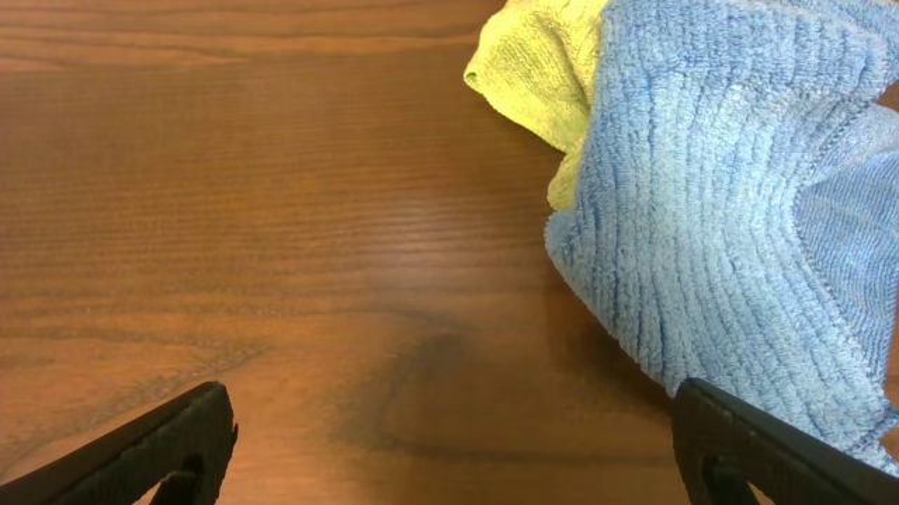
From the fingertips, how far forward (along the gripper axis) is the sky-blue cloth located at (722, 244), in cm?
9
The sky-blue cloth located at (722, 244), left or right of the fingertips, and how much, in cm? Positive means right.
11
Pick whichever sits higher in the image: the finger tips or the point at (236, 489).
the finger tips
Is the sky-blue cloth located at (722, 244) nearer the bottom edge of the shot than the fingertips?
no
